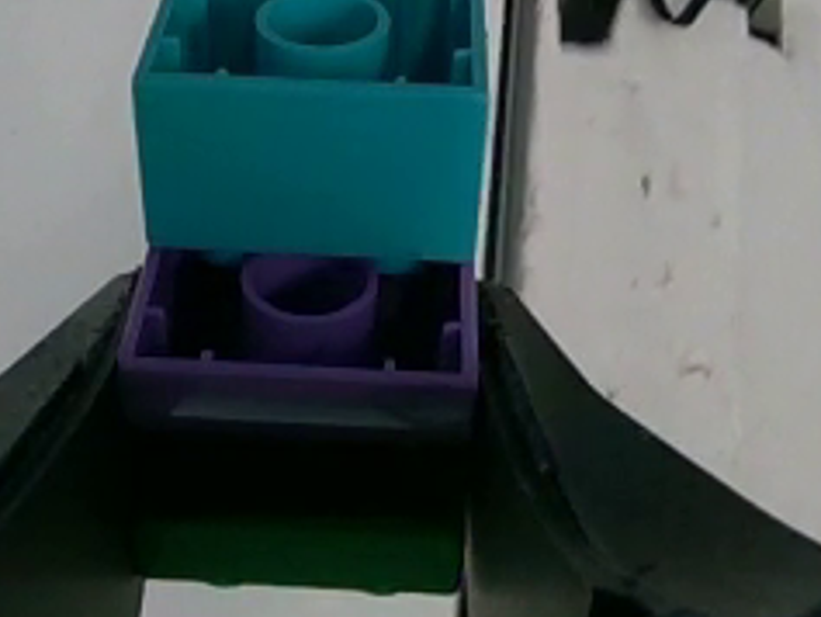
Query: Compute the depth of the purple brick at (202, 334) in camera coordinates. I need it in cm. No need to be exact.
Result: 13 cm
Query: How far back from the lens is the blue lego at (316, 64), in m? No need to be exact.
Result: 0.13 m
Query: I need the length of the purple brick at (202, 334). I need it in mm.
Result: 31 mm
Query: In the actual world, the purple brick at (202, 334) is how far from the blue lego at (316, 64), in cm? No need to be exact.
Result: 3 cm
